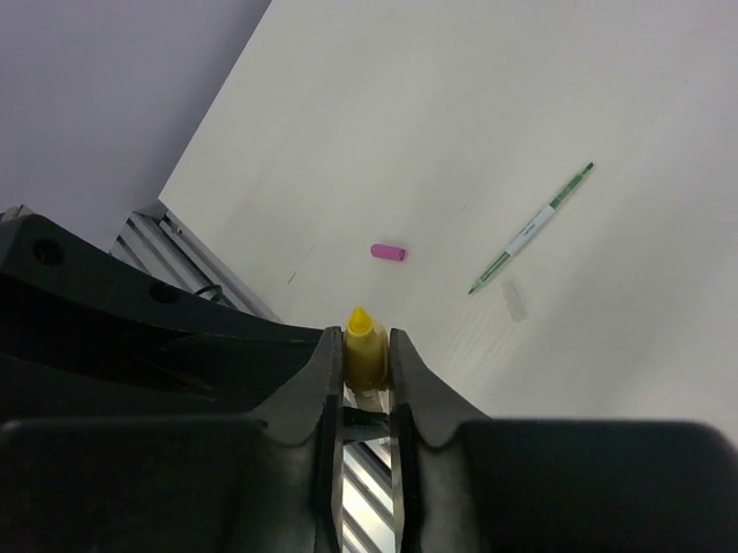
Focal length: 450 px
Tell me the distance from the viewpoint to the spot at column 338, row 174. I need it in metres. Roughly 0.471 m.
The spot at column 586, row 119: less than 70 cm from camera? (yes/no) yes
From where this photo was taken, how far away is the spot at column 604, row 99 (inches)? The camera is 13.9 in from the spot at column 604, row 99.
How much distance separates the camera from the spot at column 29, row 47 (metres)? I'd say 0.472 m.
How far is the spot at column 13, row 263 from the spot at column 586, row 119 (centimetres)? 37.7 cm
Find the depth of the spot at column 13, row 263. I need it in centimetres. It's about 11.4 cm away.
